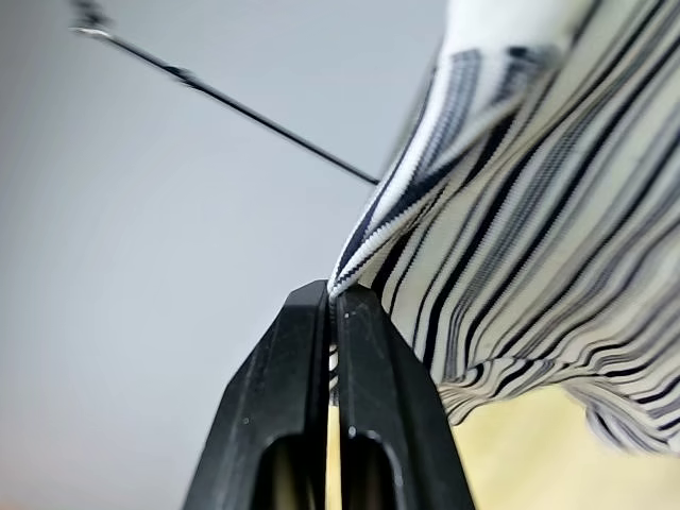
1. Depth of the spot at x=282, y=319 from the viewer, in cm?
7.0 cm.
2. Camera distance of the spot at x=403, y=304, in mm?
99 mm.
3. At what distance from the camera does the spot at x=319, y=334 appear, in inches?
2.6 in.
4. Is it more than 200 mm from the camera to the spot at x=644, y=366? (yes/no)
No.
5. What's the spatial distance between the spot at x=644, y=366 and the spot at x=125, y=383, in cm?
136.6 cm.
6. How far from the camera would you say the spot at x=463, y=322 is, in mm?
112 mm.
